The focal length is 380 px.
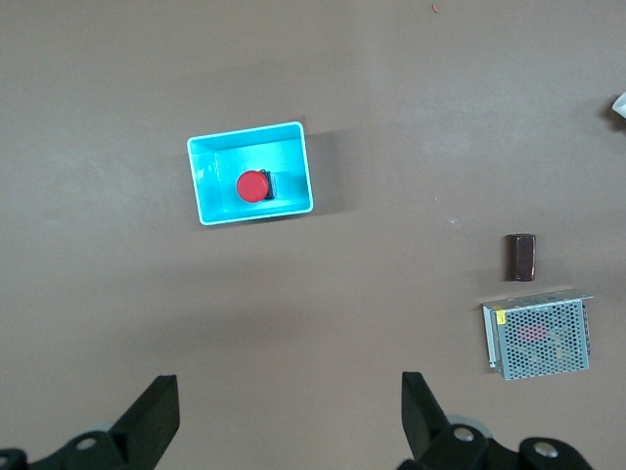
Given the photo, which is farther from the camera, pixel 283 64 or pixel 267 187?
pixel 283 64

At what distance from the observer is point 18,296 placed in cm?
58.6

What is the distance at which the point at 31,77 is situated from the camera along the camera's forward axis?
53.8 centimetres

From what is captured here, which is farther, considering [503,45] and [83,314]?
[83,314]

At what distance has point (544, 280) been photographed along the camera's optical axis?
0.53 m

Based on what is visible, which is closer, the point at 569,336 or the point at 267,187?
the point at 267,187

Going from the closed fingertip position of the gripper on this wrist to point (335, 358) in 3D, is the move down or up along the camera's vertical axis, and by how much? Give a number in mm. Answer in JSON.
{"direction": "down", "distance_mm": 115}

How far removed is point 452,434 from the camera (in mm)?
105

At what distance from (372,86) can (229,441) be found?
0.57 metres

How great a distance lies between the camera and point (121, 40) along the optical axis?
523 millimetres

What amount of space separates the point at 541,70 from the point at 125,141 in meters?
0.58

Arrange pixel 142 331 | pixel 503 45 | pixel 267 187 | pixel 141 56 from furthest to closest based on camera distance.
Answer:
pixel 142 331
pixel 141 56
pixel 503 45
pixel 267 187

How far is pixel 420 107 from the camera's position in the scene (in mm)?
508

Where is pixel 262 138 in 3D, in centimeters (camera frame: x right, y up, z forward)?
(-7.0, 13.3, 49.9)

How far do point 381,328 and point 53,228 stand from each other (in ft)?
1.68

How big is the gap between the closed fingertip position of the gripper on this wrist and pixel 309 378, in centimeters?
43.0

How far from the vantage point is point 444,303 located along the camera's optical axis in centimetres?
53.9

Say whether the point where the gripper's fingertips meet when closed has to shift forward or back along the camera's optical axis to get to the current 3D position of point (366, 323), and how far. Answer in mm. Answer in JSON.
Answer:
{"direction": "forward", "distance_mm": 387}

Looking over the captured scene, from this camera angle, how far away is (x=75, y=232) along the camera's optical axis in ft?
1.85

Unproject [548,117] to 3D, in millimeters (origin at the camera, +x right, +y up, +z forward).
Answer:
(308, 161, 498)

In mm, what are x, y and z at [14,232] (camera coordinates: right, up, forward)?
(-460, 10, 572)

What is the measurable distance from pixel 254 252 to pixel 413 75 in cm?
32.5

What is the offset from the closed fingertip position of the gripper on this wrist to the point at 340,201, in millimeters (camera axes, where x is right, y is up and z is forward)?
(45, 115, 367)

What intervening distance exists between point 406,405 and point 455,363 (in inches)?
17.95

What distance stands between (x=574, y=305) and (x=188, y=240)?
536 millimetres

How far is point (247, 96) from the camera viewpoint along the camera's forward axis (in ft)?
1.71

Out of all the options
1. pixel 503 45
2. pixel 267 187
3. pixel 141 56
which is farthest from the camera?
pixel 141 56
